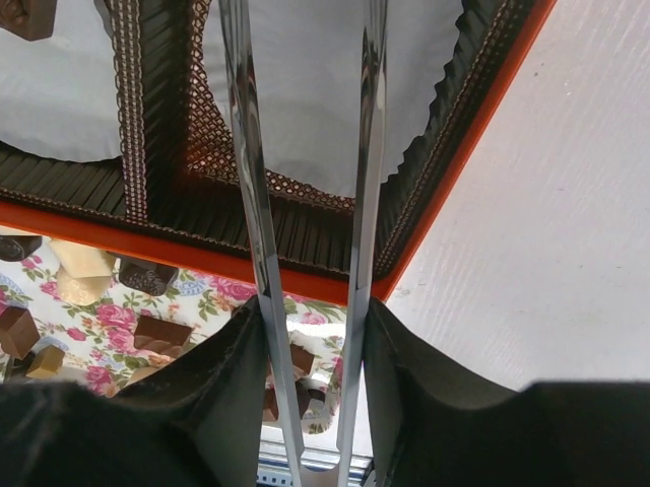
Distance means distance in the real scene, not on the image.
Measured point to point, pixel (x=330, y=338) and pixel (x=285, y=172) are 13.4 cm apart.
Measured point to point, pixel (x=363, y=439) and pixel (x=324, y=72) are 34.7 cm apart.
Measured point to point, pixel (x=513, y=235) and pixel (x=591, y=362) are 13.2 cm apart.
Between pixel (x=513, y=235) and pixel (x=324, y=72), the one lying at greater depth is pixel (x=513, y=235).
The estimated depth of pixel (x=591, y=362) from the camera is 28.8 cm.
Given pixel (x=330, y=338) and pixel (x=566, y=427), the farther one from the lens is pixel (x=330, y=338).
